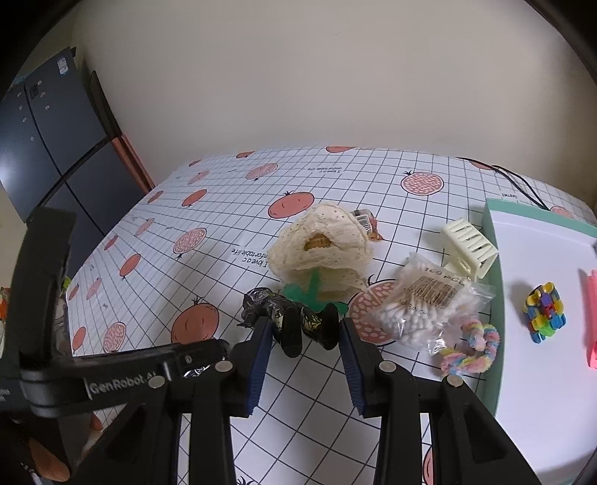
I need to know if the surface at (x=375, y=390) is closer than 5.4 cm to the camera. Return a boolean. false
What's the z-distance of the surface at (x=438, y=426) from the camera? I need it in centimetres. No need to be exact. 5
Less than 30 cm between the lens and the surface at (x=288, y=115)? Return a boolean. false
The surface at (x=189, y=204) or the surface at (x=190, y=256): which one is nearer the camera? surface at (x=190, y=256)
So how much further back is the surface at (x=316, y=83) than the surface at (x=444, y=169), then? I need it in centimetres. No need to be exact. 10
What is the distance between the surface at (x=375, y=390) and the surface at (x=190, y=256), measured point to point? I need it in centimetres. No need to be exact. 33
